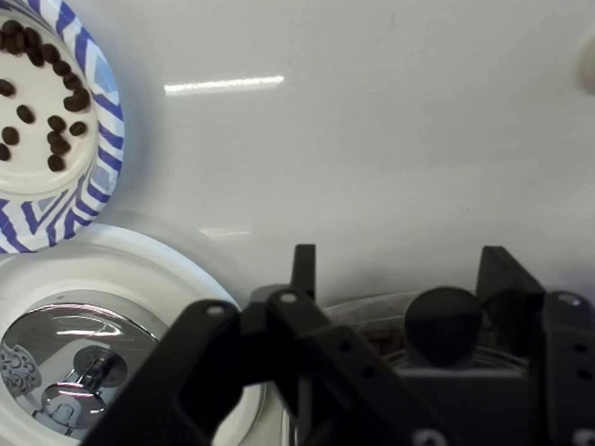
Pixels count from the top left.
If I'm looking through this camera, how far away is the spot at pixel (544, 316)? Measure in centimetres. Leave out the unit. -> 11.1
Looking at this photo, is the spot at pixel (154, 365) farther from the camera than the silver lid at (52, 341)? -> Nope
I want the depth gap: how far behind the spot at pixel (158, 104) is the spot at pixel (125, 287)? Measure in centimetres. Leave out the unit. -> 4.9
How far back from the lens is the spot at pixel (381, 285)? Measure in centimetres. Leave out the unit. -> 29.4
how far is the silver lid at (52, 341) from the spot at pixel (49, 48) in real life
Measure in centimetres. Leave out the unit. -> 18.8
depth from camera for the spot at pixel (49, 48)
Measure in centimetres. Leave out the unit. -> 24.6
